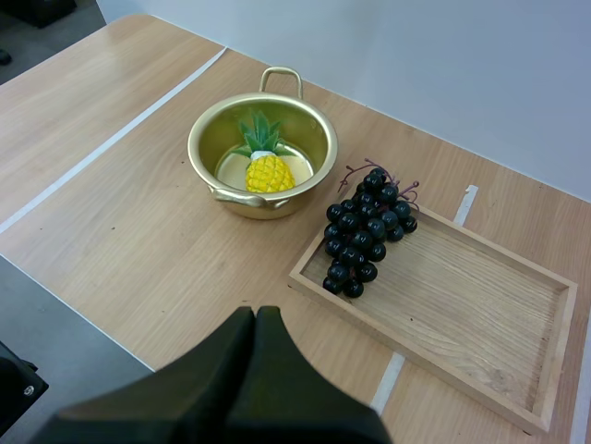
Is point (248,268) farther from the camera than point (292,30), or is it the other way around?
=> point (292,30)
Work out how far point (542,219) is from the camera's viewpoint. Answer in meters.
=> 0.444
Does the camera see point (95,293) at a greater distance than point (208,350)? (yes/no)
=> Yes
What distance separates point (248,268) from point (292,30), in meters?
=> 0.354
what's the real distance point (95,293) to point (542,219)
Answer in meters.
=> 0.529
What is the depth value of point (362,214), in meters?
=> 0.377
